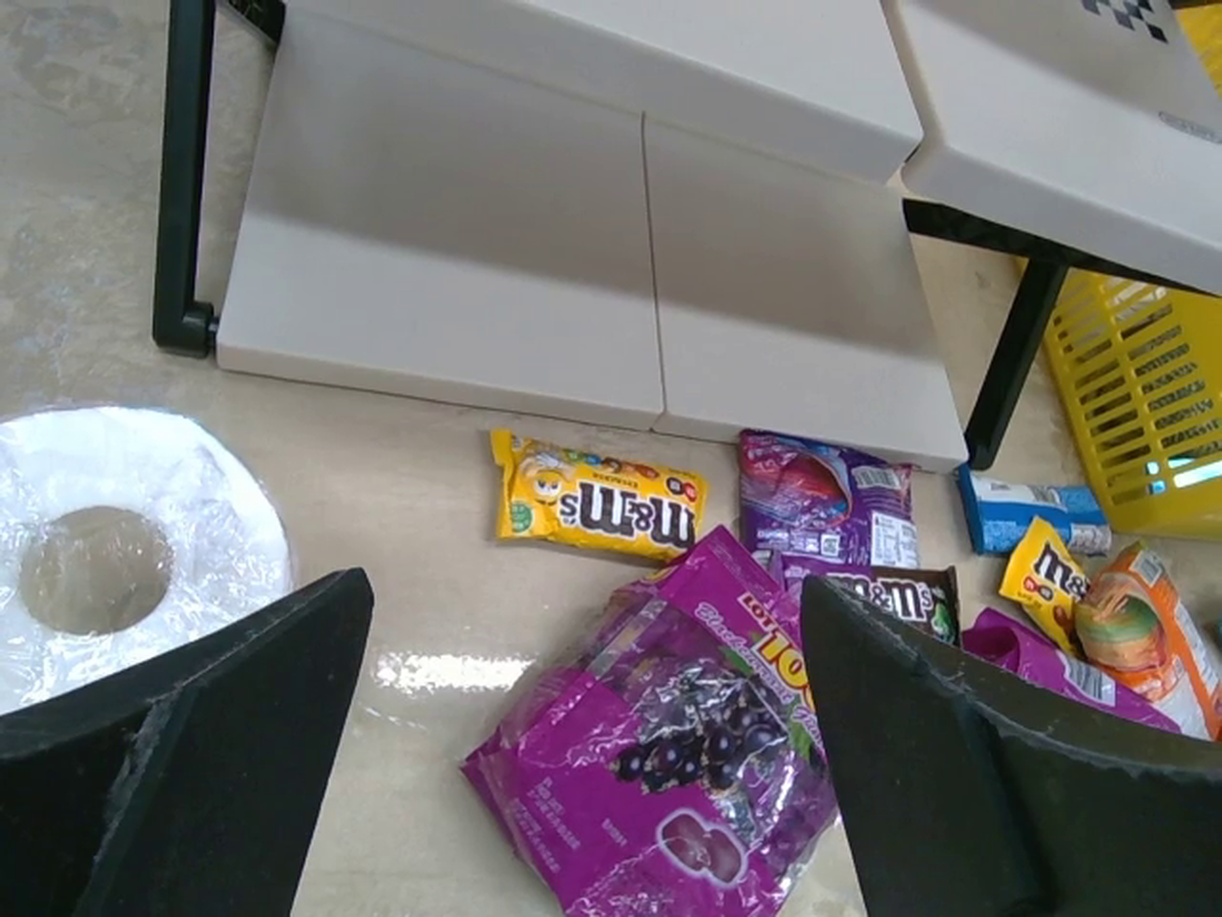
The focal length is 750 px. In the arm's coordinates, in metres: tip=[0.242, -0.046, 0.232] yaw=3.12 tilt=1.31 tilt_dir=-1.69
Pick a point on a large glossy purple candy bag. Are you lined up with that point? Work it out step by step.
Large glossy purple candy bag: at (655, 778)
Going straight down, the gripper lands at: (421, 717)
Gap right in the image: about 0.087 m
Gap up in the image: about -0.027 m
Image right, in the arm's axes = (cos(yaw), sin(yaw)) = (cos(3.12), sin(3.12)) = (-1.000, 0.022)
Image up, in the arm's axes = (-sin(yaw), cos(yaw)) = (-0.022, -1.000)
Move = gap right * image right + gap up * image up = 0.087 * (-1.000, 0.022) + (-0.027) * (-0.022, -1.000) = (-0.086, 0.029) m
Goal = tip + move = (0.242, -0.046) + (-0.086, 0.029) = (0.156, -0.017) m
Distance to move = sqrt((-0.086)^2 + 0.029^2) = 0.091 m
Lined up (within 0.02 m)? 0.091 >= 0.02, so no
